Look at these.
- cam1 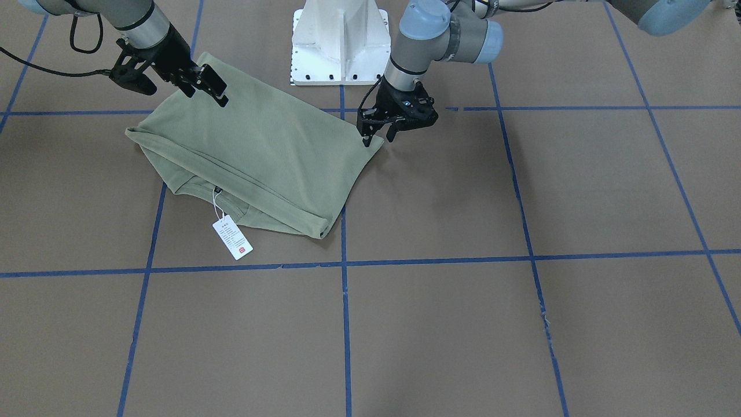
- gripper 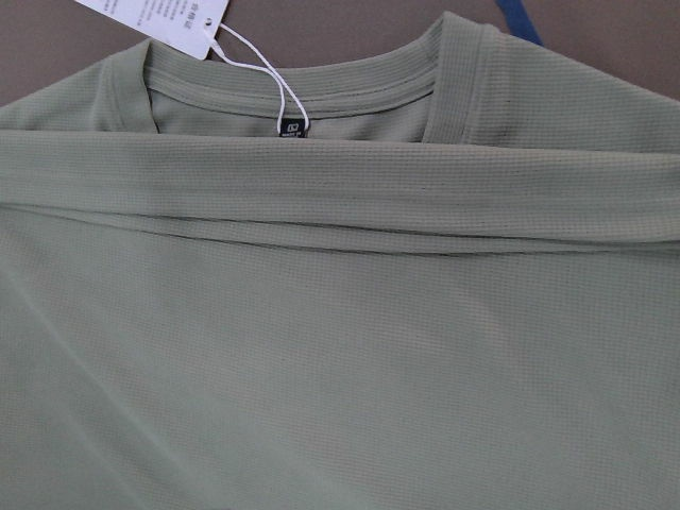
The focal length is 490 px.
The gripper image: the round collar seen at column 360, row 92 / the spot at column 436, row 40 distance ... 4.4 centimetres.
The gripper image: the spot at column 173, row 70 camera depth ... 27.5 centimetres.
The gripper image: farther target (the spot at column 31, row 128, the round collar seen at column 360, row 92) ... The spot at column 31, row 128.
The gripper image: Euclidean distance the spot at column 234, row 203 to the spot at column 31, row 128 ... 14.1 centimetres.
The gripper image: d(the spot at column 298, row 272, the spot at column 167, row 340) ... 9.2 centimetres.
